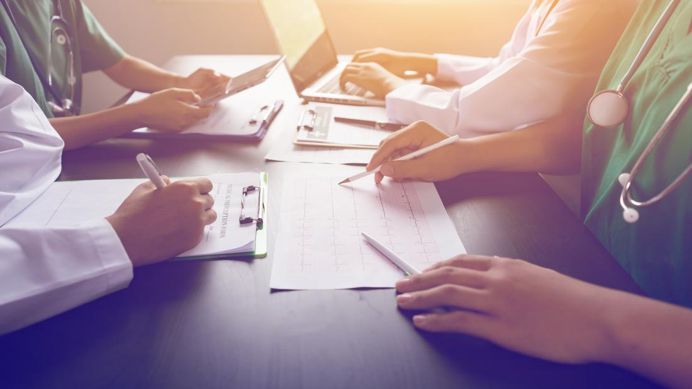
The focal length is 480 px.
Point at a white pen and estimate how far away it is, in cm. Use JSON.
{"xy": [406, 157], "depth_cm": 61.7}
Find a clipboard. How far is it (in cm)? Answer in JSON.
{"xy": [251, 122], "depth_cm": 79.8}
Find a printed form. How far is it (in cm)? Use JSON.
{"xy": [115, 191], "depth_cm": 59.2}
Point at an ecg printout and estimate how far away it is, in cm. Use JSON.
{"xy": [341, 224], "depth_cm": 54.2}
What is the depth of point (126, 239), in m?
0.48
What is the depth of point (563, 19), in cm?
67.6
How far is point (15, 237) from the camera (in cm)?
44.9
